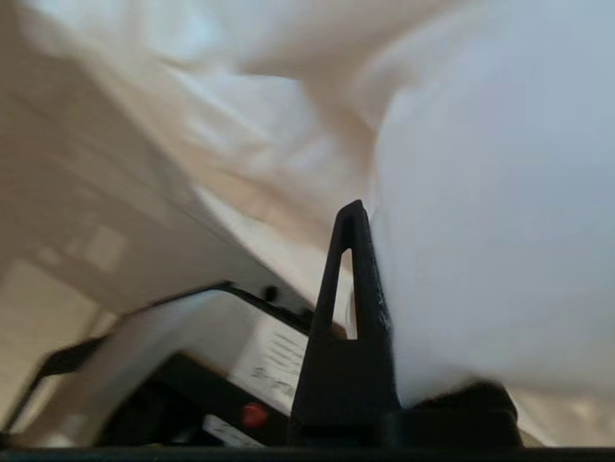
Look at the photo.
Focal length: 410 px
Give me the range from the camera to the point at <287, 353>. In centimeters, please. Number only. Answer: 57.9
Give me the depth of the point at <95, 118>. In centimeters, please. Number only. Answer: 90.1
Compute the depth of the point at <95, 221> in camera coordinates. In centimeters, please. Number only. Answer: 87.5
Guess how far the point at <95, 206> is from the lens. In centimeters, please. Number only. Answer: 87.9
Find the real distance, not the image one, between the point at <287, 353> and the point at <23, 335>. In centimeters, please. Number only. Answer: 67.7
Can you see whether the point at <98, 131> or the point at <215, 288> is farther from the camera? Answer: point at <98, 131>
From this vantage point, how far off is the point at <23, 335>, in centimeters? Number only. Answer: 93.9
distance from the point at <95, 118> to the point at <215, 288>, in centimeters? Number only. Answer: 52.6
